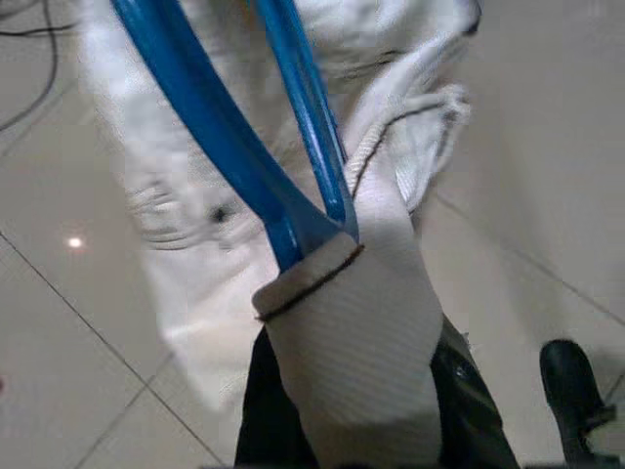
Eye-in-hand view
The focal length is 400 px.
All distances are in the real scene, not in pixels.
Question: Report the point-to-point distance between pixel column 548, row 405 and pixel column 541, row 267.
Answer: In the real scene, pixel column 548, row 405 and pixel column 541, row 267 are separated by 213 millimetres, point to point.

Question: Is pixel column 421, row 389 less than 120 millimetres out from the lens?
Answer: yes

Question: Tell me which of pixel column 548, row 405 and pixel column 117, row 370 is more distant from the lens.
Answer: Given pixel column 548, row 405 and pixel column 117, row 370, the farther one from the lens is pixel column 117, row 370.

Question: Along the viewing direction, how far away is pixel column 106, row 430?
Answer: The distance between the lens and pixel column 106, row 430 is 711 millimetres.

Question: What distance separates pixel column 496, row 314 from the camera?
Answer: In camera coordinates, pixel column 496, row 314 has a depth of 640 millimetres.

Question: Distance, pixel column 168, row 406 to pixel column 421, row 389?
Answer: distance from pixel column 168, row 406 to pixel column 421, row 389 is roughly 750 millimetres

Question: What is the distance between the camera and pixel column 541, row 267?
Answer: In camera coordinates, pixel column 541, row 267 has a depth of 648 millimetres.

